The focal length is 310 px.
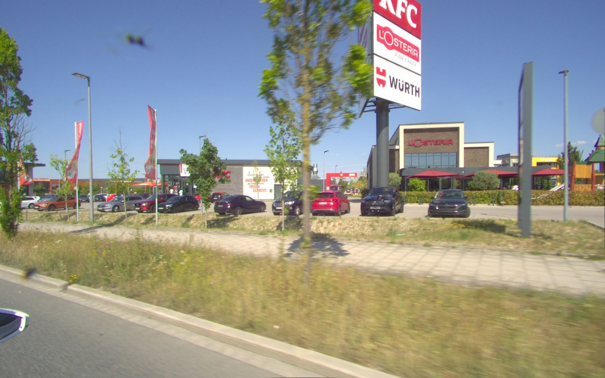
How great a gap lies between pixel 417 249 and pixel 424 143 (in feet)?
120

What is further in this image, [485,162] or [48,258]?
[485,162]

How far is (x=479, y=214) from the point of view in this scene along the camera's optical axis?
18.9 meters

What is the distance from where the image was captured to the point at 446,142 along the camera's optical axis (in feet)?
132

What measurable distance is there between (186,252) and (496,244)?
24.3 feet

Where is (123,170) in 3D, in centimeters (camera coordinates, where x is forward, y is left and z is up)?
(2080, 1208, 158)

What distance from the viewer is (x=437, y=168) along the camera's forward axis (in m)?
36.5

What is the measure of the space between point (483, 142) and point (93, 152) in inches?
1622

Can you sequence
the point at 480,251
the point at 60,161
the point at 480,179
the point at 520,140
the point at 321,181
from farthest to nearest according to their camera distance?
the point at 321,181 → the point at 480,179 → the point at 60,161 → the point at 520,140 → the point at 480,251

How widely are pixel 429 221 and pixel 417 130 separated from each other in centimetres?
2904

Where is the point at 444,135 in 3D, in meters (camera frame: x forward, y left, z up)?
(40.34, -18.46, 7.44)

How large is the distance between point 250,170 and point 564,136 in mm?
40348

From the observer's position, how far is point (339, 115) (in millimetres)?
4806

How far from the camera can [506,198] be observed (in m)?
24.1

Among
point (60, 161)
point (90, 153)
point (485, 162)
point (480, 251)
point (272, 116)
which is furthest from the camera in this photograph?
point (485, 162)

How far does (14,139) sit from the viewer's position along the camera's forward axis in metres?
10.1

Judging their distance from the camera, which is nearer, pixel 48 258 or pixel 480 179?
pixel 48 258

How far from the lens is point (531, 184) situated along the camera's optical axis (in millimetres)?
7953

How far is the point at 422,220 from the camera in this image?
15632 millimetres

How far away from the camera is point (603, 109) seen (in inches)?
253

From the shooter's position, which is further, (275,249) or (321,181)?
(321,181)

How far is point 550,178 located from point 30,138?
39.6 m

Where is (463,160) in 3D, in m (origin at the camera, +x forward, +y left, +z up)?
(39.49, -20.48, 4.19)
